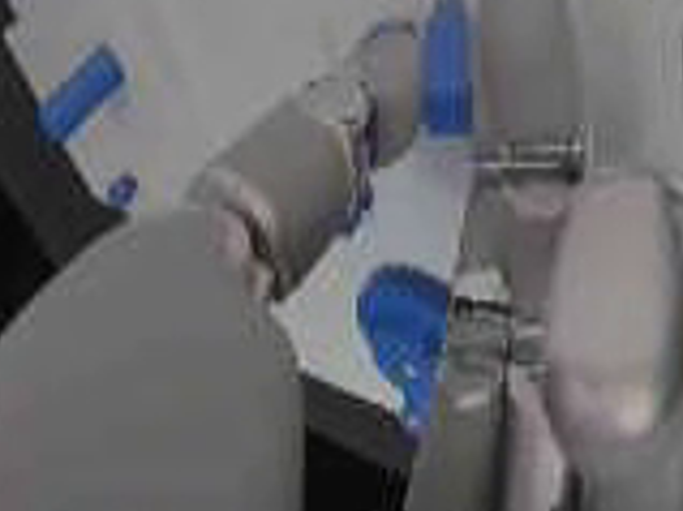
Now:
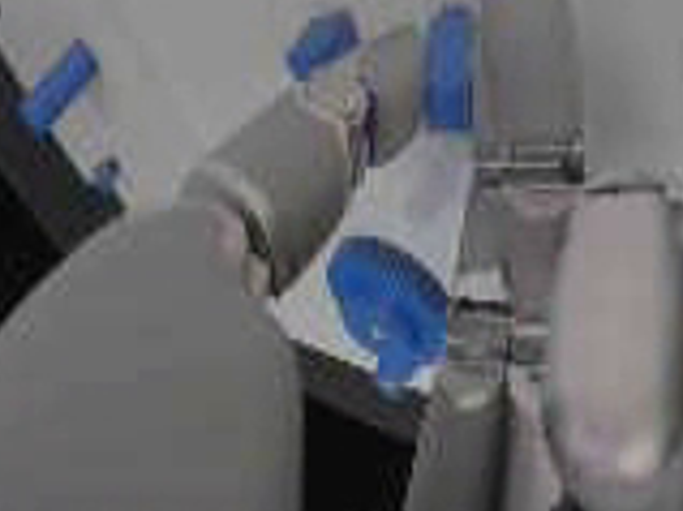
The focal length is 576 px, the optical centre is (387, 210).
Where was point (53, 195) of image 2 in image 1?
[58, 209]
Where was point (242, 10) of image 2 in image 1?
[289, 20]
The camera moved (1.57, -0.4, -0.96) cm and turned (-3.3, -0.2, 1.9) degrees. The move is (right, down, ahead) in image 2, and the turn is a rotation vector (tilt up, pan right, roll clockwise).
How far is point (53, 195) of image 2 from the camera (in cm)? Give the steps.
In image 1: (58, 209)
Lens distortion: too large to triangulate
Estimated depth: about 54.2 cm
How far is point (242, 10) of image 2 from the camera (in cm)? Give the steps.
In image 1: (289, 20)
Lens distortion: too large to triangulate
Estimated depth: about 17.8 cm
